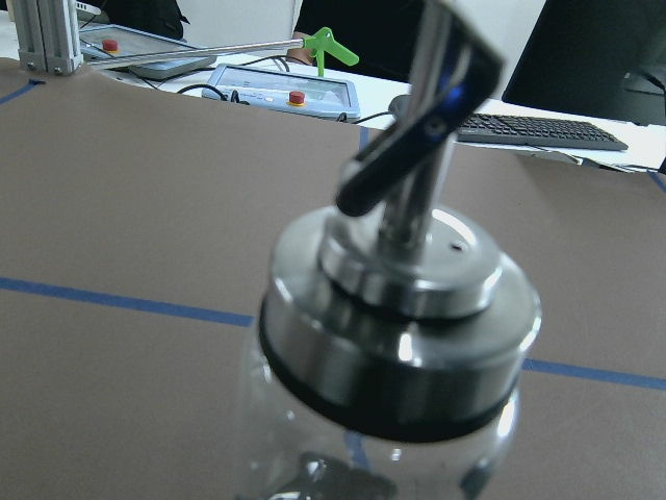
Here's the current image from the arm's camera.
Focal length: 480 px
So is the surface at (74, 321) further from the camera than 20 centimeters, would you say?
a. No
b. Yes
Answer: b.
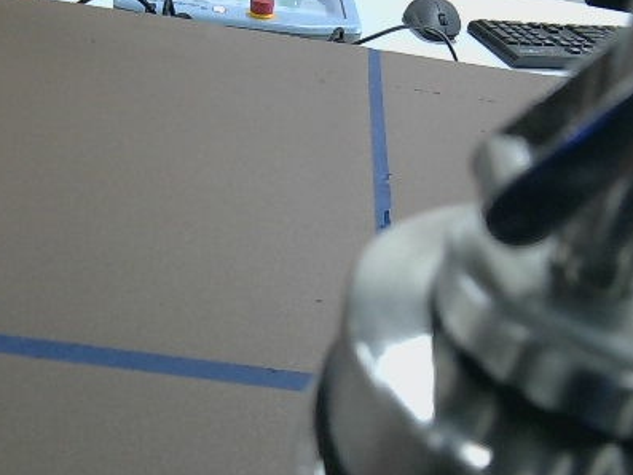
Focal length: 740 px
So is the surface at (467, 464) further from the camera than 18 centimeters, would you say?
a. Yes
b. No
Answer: b.
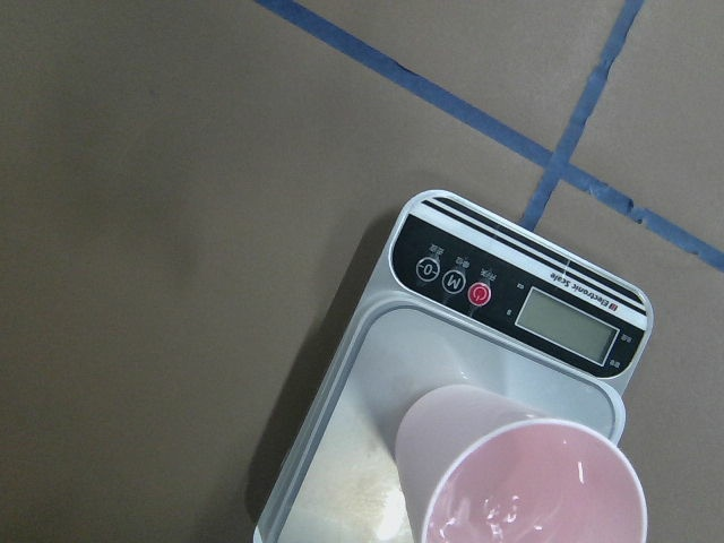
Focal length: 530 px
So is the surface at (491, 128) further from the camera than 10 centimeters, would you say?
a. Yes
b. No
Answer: a.
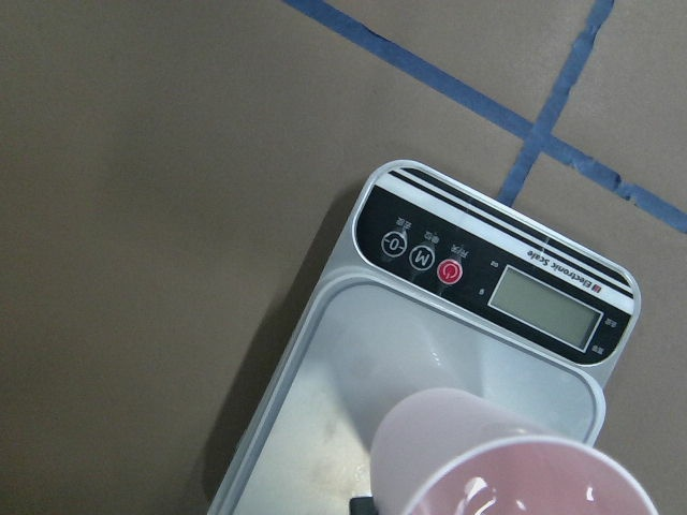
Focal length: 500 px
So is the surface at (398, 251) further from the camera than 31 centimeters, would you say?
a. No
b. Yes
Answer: a.
